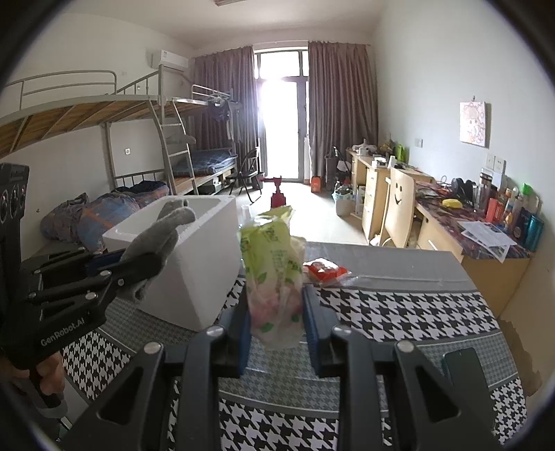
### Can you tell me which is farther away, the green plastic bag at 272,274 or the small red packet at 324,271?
small red packet

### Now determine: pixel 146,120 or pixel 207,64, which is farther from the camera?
pixel 207,64

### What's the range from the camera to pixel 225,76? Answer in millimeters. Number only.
2958

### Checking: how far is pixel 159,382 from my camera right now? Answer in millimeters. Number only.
51

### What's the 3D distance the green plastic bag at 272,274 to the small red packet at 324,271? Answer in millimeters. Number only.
305

